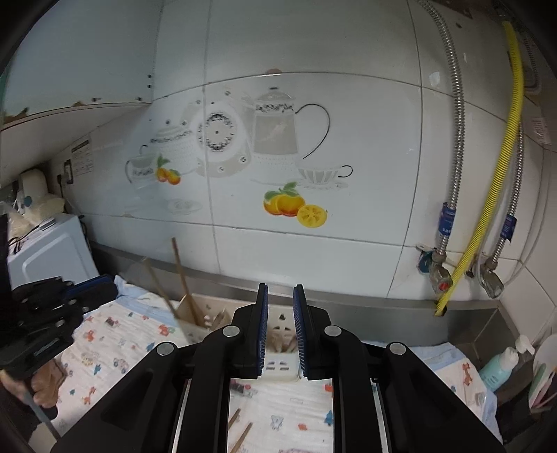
Need to know the nearer one: the point at column 372, row 151 or the point at column 221, row 334. Return JSON.
Answer:
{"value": "point at column 221, row 334"}
From the camera's point of view, how much farther is the point at column 320, row 203 than the point at column 297, row 115? Answer in cm. Return JSON.
Answer:
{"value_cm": 4.9}
Which of the point at column 128, row 148 and the point at column 99, row 289 is at the front, depth-wise? Return JSON.
Answer:
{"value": "point at column 99, row 289"}
Camera distance of the point at column 194, row 123? Answer in cm. Return JSON.
Answer:
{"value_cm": 30.2}
